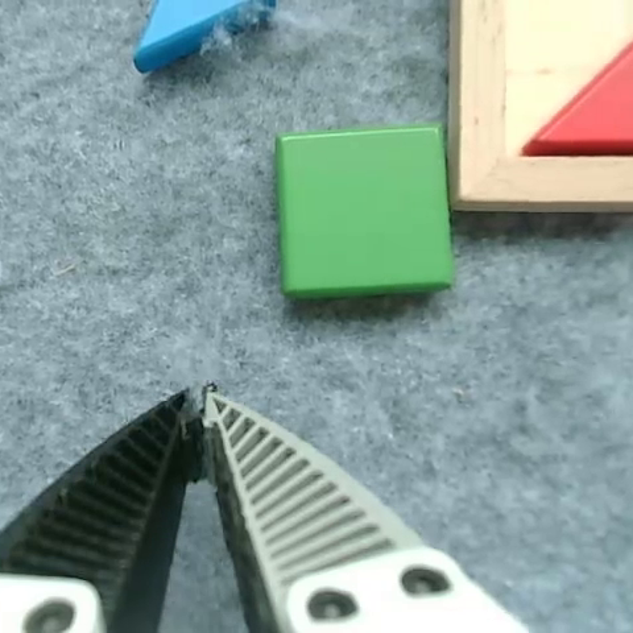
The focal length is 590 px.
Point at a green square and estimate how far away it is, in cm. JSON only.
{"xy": [365, 207], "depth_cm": 12.5}
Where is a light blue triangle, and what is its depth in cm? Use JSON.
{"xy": [191, 25], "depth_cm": 13.1}
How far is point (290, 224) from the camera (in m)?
0.126
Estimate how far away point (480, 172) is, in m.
0.124
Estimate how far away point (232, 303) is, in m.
0.136
